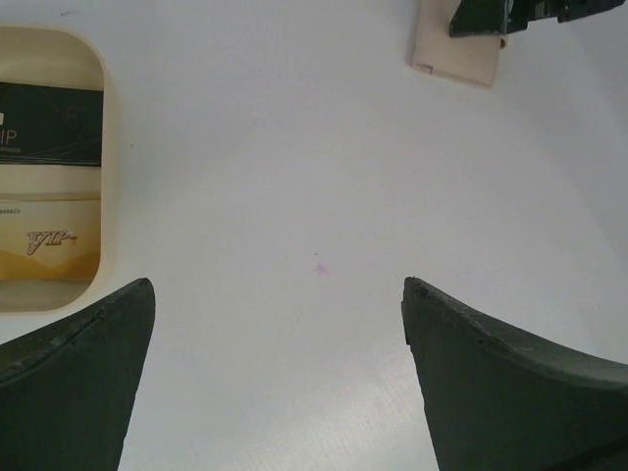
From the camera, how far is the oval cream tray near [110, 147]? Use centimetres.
It's about 28.8 cm away.
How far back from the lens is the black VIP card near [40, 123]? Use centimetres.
The depth is 28.8 cm.
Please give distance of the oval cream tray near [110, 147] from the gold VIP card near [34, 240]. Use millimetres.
Around 84 mm.
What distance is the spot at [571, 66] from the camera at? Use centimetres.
41.0 cm or so.
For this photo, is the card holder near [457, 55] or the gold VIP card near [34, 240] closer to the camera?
The gold VIP card is in front.
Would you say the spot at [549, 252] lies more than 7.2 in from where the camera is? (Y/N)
Y
